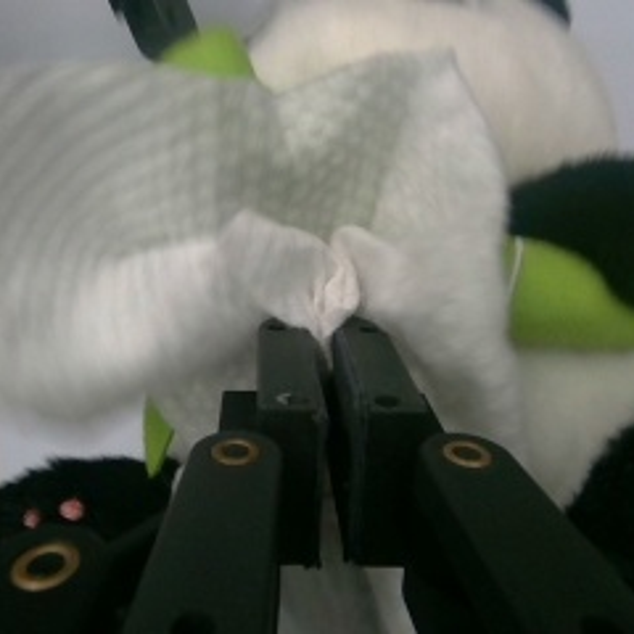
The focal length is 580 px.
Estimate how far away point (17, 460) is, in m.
0.218
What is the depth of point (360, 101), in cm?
13.0
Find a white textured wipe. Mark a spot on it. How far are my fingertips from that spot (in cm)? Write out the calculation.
Where the fingertips would meet: pixel (304, 350), depth ~ 11.2 cm
White textured wipe: pixel (136, 223), depth ~ 12.3 cm
Ahead = object depth - fingertip depth = 12.3 - 11.2 = 1.1 cm
Right of the fingertips ~ -3.5 cm
Down from the fingertips ~ -2.7 cm
Distance = sqrt(ahead**2 + right**2 + down**2) = sqrt(1.1**2 + (-3.5)**2 + (-2.7)**2) = 4.6 cm
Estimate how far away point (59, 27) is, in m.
0.317
